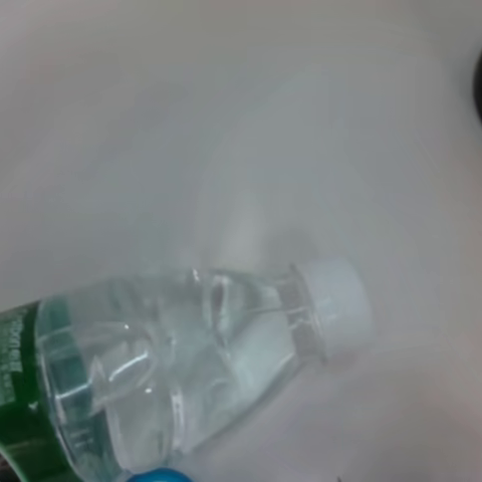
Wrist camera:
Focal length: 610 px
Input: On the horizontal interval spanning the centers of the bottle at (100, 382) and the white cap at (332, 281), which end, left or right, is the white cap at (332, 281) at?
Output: right
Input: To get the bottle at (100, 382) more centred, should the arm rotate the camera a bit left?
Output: yes
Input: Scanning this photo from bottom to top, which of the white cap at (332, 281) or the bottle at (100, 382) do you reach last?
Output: the white cap
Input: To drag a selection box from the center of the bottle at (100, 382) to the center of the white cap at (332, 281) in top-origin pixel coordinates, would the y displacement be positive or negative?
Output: negative
